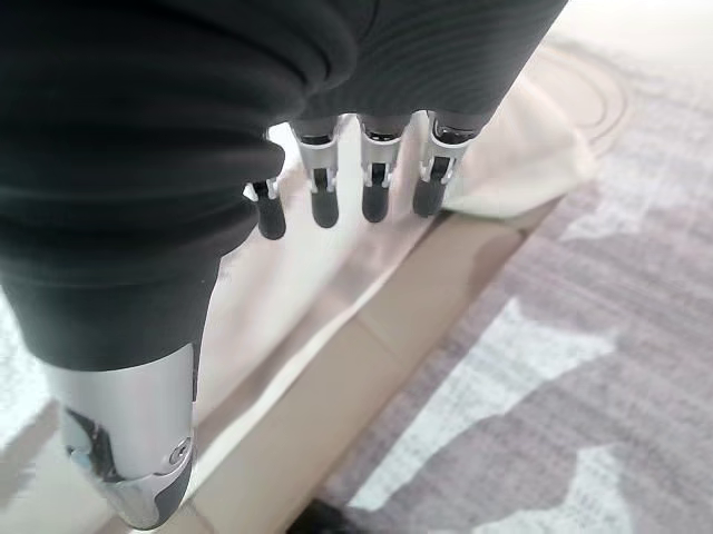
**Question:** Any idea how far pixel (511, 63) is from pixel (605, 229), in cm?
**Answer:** It comes to 80.5 cm.

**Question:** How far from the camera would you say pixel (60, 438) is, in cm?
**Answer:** Its depth is about 21.6 cm.

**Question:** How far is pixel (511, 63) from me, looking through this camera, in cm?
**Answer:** Close to 8.1 cm.

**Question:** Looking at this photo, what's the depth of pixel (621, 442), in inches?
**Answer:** About 20.8 in.

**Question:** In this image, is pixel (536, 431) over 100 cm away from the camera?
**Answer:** nope

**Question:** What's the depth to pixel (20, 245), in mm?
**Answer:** Somewhere near 43 mm.

